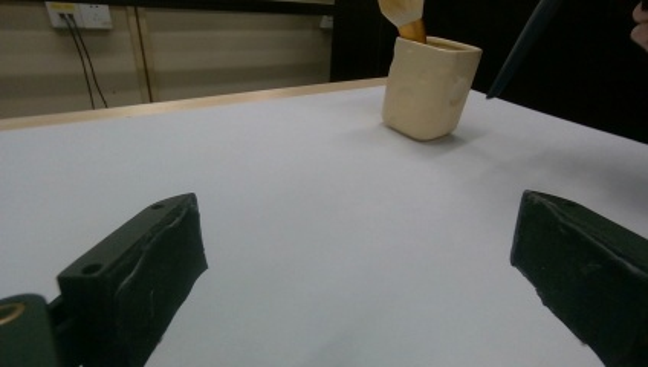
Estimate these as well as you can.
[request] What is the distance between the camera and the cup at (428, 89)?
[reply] 371 mm.
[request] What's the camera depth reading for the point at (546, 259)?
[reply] 79 mm.
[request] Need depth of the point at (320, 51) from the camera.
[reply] 1780 mm.
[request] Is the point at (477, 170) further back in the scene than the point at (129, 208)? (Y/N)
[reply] Y.
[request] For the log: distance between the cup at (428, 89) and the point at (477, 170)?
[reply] 105 mm.
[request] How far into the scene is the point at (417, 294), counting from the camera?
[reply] 209 mm.
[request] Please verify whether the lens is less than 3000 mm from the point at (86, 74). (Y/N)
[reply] Y.
